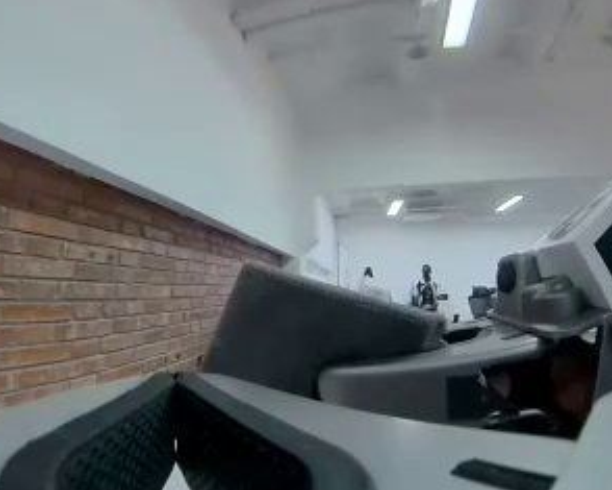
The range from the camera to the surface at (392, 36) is 2295 millimetres.
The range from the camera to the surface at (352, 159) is 3371 millimetres.
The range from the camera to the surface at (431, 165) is 3286 millimetres.
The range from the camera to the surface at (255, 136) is 2009 millimetres.
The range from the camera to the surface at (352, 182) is 3363 millimetres.
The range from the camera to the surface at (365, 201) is 4841 millimetres.
